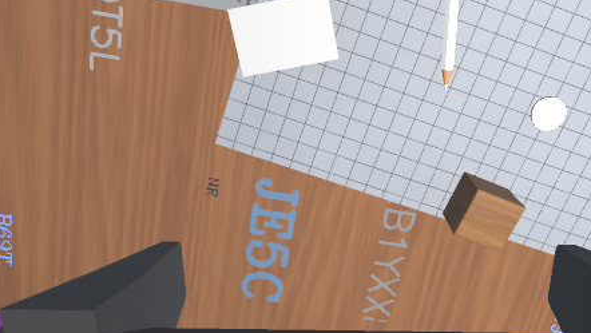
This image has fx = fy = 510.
The depth of the block seen at x=284, y=34 is 275 millimetres.
Behind the pencil seen at x=452, y=0, at a greater camera distance, sits the spot at pixel x=417, y=302, by 73 millimetres.
In camera coordinates, the spot at pixel x=547, y=114 has a depth of 305 millimetres.
Measured point to point, the coin seen at x=548, y=113 and the spot at pixel x=11, y=257 are 362 millimetres apart.
Of the coin seen at x=548, y=113 and the spot at pixel x=439, y=306, the one in front from the camera's view is the coin seen at x=548, y=113.
The depth at the spot at pixel x=11, y=257 is 356 millimetres.
The photo places the spot at pixel x=42, y=253 at a depth of 354 millimetres.
